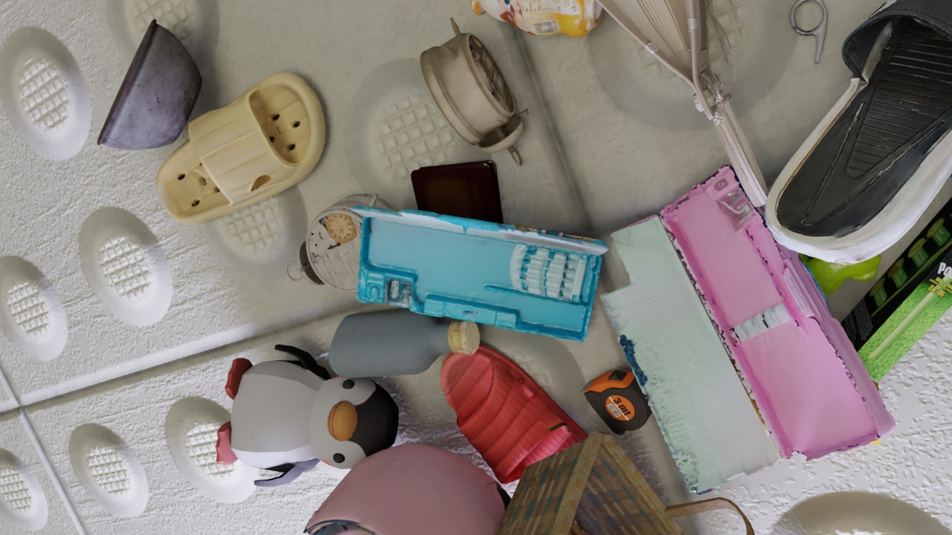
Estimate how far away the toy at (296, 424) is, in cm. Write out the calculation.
Edge pixels: (218, 430), (398, 429)
Physical span ≈ 20.7 cm
Apparent span = √((398 - 218)² + (430 - 429)²) = 180 px
Focal length ≈ 680 px
Distance from the camera = focal length · physical span / apparent span = 680 · 20.7 / 180 = 78.2 cm
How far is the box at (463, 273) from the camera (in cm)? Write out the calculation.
Edge pixels: (360, 252), (595, 291)
Physical span ≈ 21.8 cm
Apparent span = √((595 - 360)² + (291 - 252)²) = 238 px
Distance from the camera = focal length · physical span / apparent span = 680 · 21.8 / 238 = 62.3 cm
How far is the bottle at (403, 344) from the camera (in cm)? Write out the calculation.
Edge pixels: (329, 347), (479, 339)
Physical span ≈ 15.8 cm
Apparent span = √((479 - 329)² + (347 - 339)²) = 150 px
Distance from the camera = focal length · physical span / apparent span = 680 · 15.8 / 150 = 71.6 cm
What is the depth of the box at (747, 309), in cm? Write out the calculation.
Edge pixels: (674, 200), (814, 459)
Physical span ≈ 23.8 cm
Apparent span = √((814 - 674)² + (459 - 200)²) = 294 px
Distance from the camera = focal length · physical span / apparent span = 680 · 23.8 / 294 = 55.0 cm
